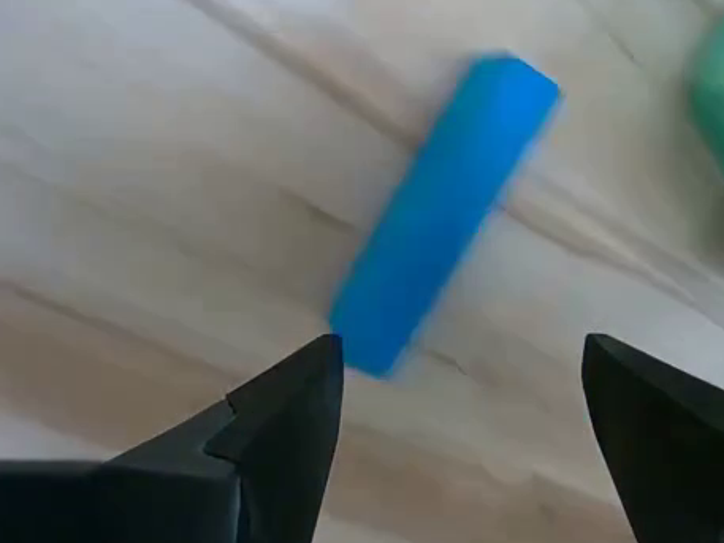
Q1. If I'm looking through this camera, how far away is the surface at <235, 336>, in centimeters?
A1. About 14.1 cm

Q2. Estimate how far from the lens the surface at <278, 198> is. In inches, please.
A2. About 5.1 in

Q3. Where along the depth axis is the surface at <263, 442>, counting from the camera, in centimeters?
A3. About 6.7 cm

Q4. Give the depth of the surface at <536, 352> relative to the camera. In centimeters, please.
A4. About 15.5 cm

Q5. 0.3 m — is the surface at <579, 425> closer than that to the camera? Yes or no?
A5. Yes

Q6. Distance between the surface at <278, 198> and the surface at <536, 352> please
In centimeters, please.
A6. About 9.0 cm

